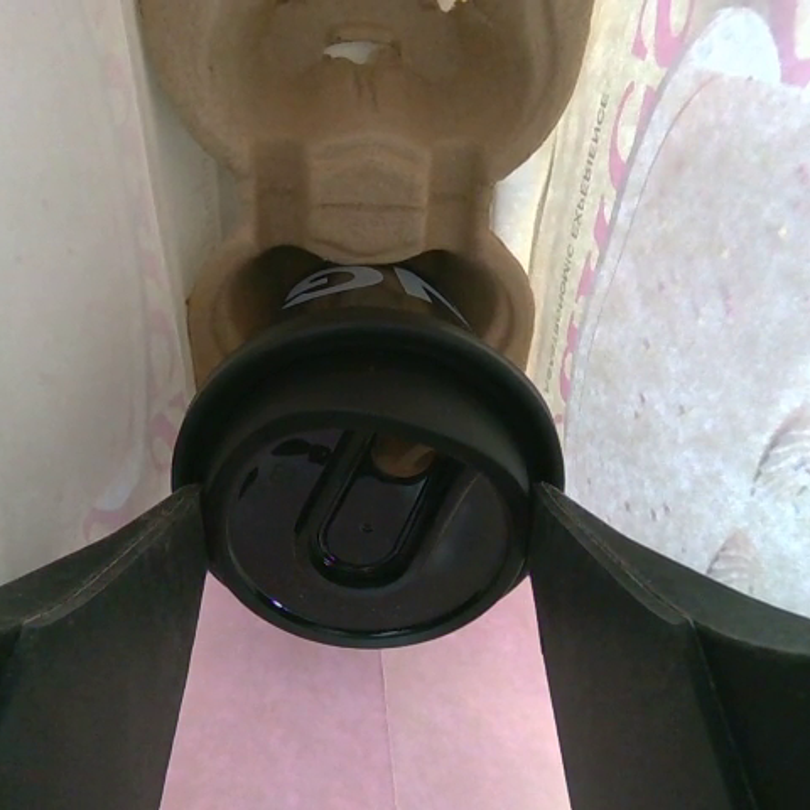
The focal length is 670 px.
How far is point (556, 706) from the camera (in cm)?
12.3
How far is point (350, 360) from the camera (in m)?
0.131
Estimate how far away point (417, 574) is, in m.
0.145
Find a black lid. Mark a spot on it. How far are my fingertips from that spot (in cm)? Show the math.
Where the fingertips would meet: pixel (369, 497), depth ≈ 14.9 cm
Black lid: pixel (365, 448), depth ≈ 12.8 cm
Forward = object depth - fingertip depth = 12.8 - 14.9 = -2.1 cm
Right of the fingertips ≈ -0.1 cm
Down from the fingertips ≈ -1.2 cm
Total distance = sqrt(forward^2 + right^2 + down^2) = sqrt((-2.1)^2 + (-0.1)^2 + (-1.2)^2) = 2.4 cm
